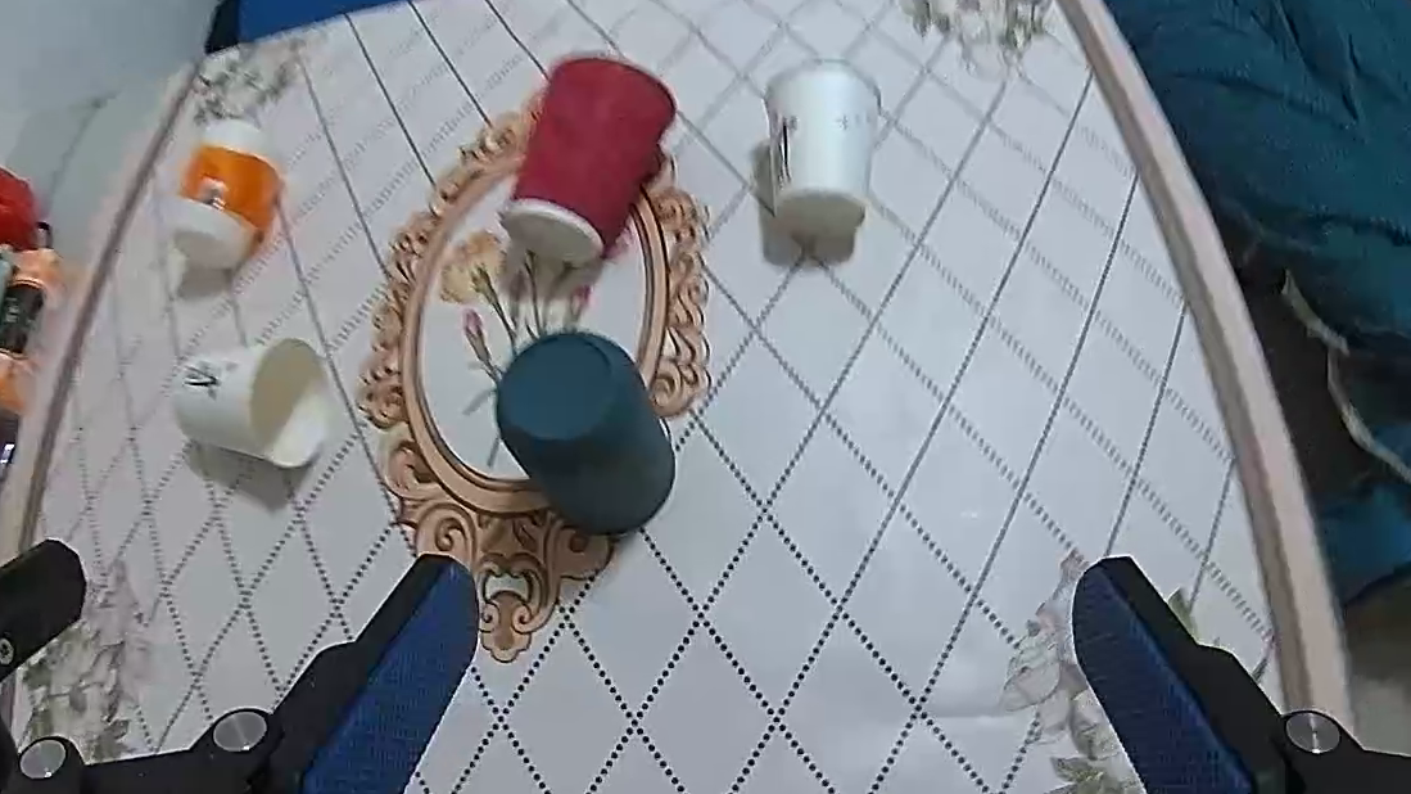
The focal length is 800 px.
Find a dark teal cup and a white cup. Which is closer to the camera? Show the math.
Dark teal cup: at (574, 414), depth ≈ 30.0 cm
White cup: at (824, 107), depth ≈ 43.2 cm
Compare the depths: 30.0 < 43.2
Closer to the camera: dark teal cup
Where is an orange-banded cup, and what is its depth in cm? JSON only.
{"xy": [233, 181], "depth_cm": 43.4}
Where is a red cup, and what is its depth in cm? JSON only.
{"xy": [588, 165], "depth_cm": 41.7}
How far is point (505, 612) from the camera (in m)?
0.361
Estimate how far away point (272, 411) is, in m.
0.368
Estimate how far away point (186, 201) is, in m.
0.417
